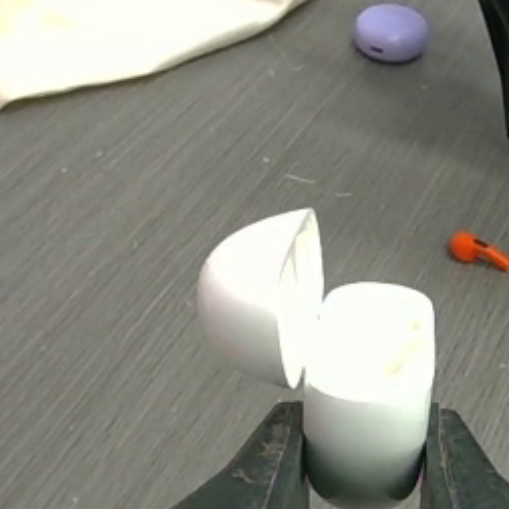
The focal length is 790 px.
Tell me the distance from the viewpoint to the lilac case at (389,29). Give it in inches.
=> 19.9 inches
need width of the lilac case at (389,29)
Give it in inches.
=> 1.9 inches
